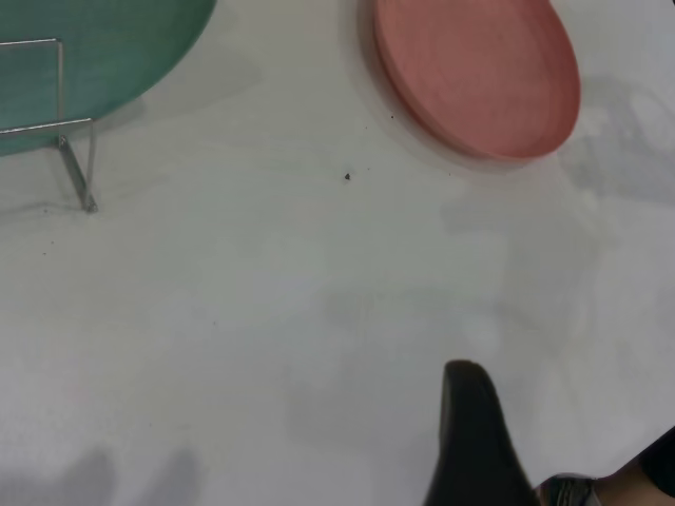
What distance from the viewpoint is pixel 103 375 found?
1.056 ft

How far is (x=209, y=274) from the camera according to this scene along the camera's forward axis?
36.2cm

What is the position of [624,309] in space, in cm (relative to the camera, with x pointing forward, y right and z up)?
(52.6, 22.6, -4.0)

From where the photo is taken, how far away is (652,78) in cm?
63.9

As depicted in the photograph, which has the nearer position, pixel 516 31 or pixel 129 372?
pixel 129 372

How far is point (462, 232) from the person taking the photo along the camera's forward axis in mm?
463

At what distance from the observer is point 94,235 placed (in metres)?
0.338

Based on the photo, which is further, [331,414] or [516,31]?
[516,31]

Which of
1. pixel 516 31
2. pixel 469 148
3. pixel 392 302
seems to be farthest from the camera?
pixel 516 31

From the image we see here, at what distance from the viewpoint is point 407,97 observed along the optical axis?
452mm

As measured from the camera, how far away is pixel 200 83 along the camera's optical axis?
39.4 cm

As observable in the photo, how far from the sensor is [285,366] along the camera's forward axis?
36.9 centimetres

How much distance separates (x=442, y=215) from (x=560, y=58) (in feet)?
0.647

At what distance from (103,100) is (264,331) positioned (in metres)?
0.147

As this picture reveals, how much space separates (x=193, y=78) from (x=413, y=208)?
16.7 centimetres

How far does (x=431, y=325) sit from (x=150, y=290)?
0.183 m

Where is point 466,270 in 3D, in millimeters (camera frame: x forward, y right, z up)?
(455, 86, -7)

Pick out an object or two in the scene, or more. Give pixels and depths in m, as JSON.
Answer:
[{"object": "pink plate", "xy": [479, 78], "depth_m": 0.512}]
